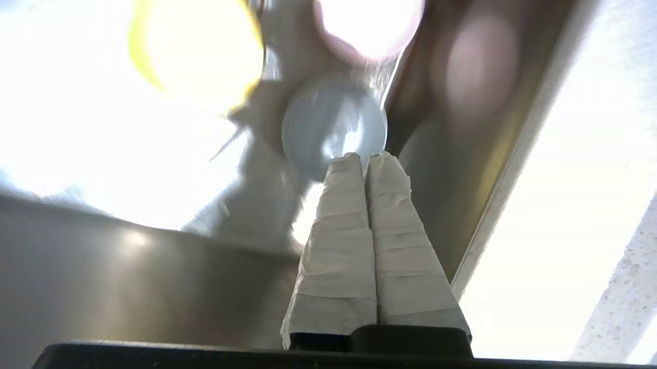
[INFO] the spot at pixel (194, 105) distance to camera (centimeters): 36.3
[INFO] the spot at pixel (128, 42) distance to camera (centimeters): 33.6
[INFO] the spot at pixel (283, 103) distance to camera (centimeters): 38.4
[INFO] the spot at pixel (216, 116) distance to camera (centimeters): 37.1
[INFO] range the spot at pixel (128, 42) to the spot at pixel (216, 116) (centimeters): 11.1
